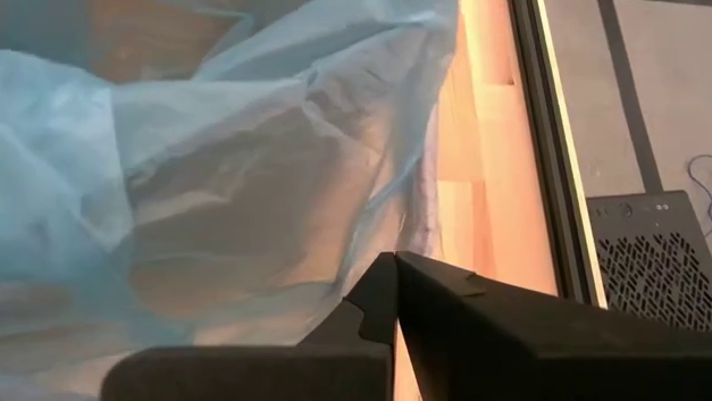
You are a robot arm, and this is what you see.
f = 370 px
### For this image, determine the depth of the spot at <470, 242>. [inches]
Roughly 12.3in

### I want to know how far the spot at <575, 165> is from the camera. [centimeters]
Roughly 34.4cm

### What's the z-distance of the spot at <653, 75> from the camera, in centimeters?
Roughly 143.2cm

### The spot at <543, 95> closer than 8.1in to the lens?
No

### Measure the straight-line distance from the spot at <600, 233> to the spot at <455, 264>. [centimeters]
Roughly 37.0cm

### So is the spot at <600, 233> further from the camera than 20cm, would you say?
Yes

